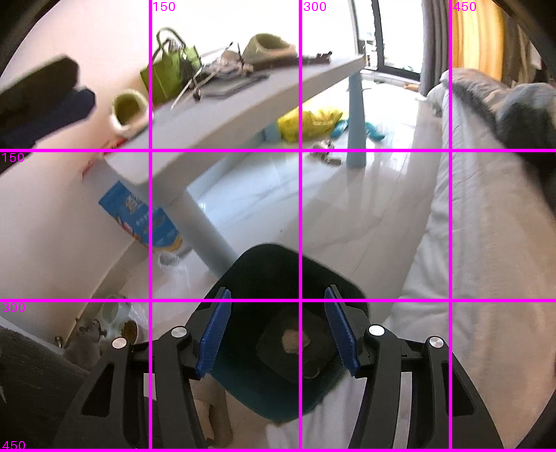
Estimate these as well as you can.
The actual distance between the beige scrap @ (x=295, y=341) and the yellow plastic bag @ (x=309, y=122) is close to 91.0 cm.
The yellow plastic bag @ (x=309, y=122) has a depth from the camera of 90.6 cm.
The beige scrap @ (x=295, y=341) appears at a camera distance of 46.0 cm.
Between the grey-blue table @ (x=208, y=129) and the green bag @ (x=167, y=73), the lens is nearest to the grey-blue table.
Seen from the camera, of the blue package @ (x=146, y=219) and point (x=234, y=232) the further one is point (x=234, y=232).
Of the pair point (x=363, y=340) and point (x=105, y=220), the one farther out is point (x=105, y=220).
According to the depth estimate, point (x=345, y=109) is 97.8 cm from the camera.
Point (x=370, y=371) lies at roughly 6.1 cm from the camera.
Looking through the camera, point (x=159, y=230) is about 61.8 cm away.
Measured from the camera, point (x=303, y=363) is 43.9 cm away.
